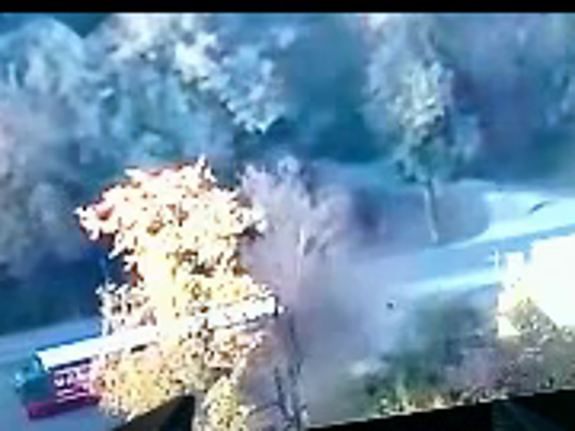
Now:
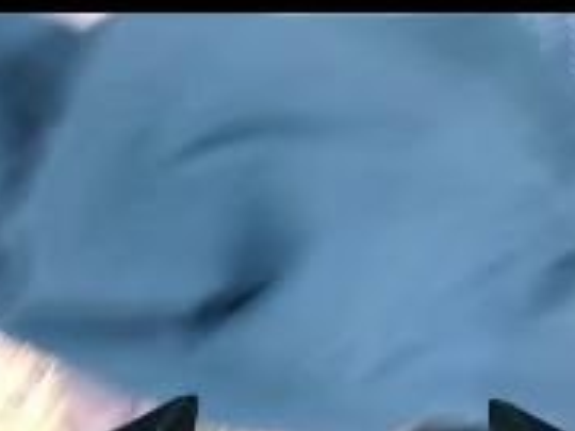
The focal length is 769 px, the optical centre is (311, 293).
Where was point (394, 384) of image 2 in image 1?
out of view
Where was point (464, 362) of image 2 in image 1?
out of view
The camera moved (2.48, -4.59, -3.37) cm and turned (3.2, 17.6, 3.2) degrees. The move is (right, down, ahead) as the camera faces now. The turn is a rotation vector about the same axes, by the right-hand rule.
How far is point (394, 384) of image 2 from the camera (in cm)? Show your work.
Match in image 1: out of view, so can't triangulate
Depth ≈ 36.1 cm
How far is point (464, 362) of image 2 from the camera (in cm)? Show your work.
Match in image 1: out of view, so can't triangulate
Depth ≈ 37.2 cm
